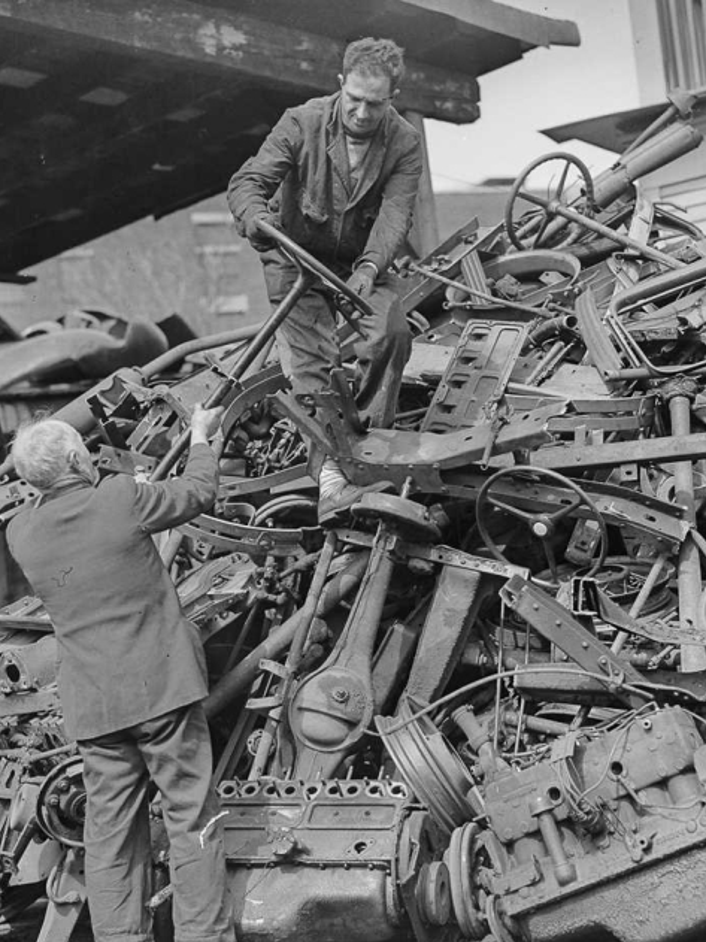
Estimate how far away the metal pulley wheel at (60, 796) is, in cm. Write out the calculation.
Opposite edges: (71, 756), (65, 847)
True size ≈ 33.3 cm
Size in the image = √((71 - 65)² + (847 - 756)²) = 91 px
Focal length ≈ 1350 px
Depth = focal length · true size / size in the image = 1350 · 33.3 / 91 = 494.0 cm
